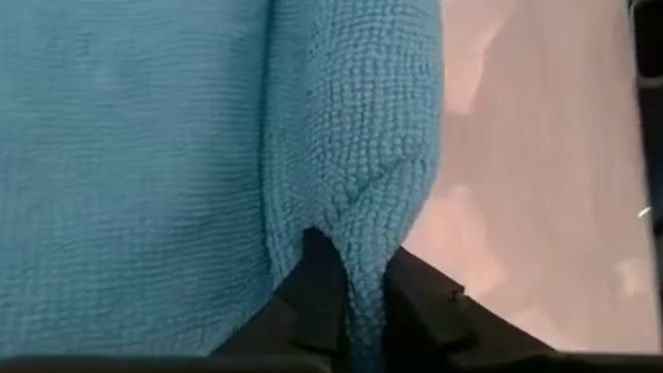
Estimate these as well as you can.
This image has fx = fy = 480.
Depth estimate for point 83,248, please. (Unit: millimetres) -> 101
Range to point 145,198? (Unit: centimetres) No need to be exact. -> 11
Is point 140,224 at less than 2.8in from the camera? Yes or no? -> no
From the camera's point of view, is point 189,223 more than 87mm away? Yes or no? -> yes
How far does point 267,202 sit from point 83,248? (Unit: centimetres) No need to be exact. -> 4
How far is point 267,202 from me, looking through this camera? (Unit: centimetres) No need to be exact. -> 12
